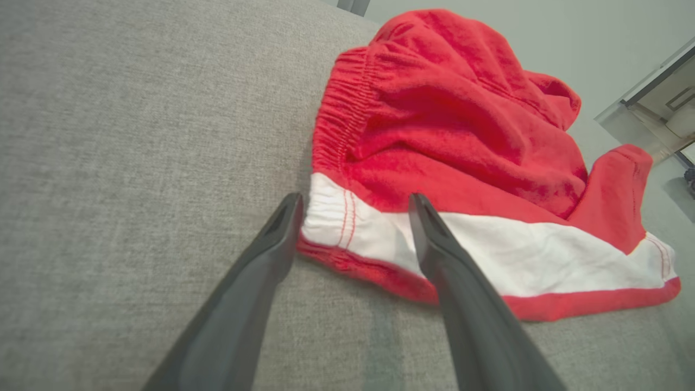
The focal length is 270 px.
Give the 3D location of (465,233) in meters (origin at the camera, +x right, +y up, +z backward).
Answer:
(0.051, -0.021, -0.118)

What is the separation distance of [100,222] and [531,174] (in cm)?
19.5

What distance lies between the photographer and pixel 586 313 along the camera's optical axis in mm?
148

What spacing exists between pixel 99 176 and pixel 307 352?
9.8cm

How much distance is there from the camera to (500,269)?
0.120 m

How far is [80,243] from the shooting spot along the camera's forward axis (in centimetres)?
8.1

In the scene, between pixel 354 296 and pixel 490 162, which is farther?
pixel 490 162

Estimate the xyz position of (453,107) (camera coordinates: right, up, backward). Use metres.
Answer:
(0.047, 0.036, -0.120)

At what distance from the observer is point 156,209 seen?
9.5 centimetres

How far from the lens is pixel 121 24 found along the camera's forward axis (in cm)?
14.1

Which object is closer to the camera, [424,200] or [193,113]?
[424,200]

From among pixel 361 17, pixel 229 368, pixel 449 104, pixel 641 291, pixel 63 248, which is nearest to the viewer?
pixel 229 368

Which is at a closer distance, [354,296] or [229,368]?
[229,368]

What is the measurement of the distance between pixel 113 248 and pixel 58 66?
96 mm

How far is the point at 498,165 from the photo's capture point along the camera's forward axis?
0.136 metres

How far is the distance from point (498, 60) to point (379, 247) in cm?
14.7

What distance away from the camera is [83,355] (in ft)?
0.224

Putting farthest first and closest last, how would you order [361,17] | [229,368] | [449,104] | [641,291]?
1. [361,17]
2. [641,291]
3. [449,104]
4. [229,368]

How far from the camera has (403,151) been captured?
0.124m

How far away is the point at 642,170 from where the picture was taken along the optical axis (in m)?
0.207

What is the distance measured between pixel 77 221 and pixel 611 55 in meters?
1.176

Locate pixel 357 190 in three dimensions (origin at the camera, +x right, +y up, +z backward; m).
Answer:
(0.003, -0.002, -0.115)

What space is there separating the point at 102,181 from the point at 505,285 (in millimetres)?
169
